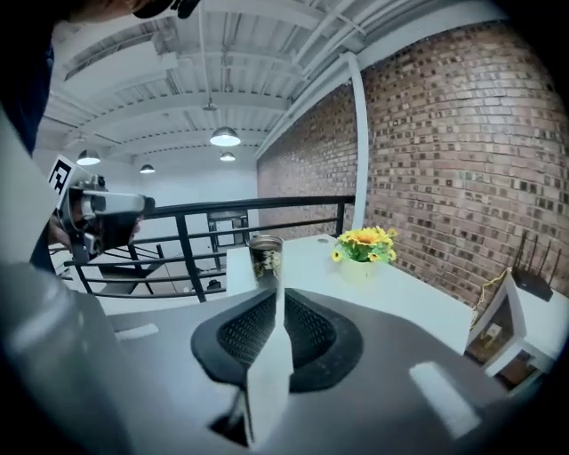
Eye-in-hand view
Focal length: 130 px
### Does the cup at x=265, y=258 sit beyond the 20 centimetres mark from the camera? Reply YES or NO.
YES

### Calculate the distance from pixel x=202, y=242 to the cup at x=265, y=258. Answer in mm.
I'd say 5523 millimetres.

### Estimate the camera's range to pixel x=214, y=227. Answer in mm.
About 5493 millimetres.

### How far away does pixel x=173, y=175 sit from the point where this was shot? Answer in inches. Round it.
About 154 inches.

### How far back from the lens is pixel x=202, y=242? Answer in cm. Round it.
It's about 476 centimetres away.

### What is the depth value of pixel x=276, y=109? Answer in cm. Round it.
Somewhere near 209 centimetres.

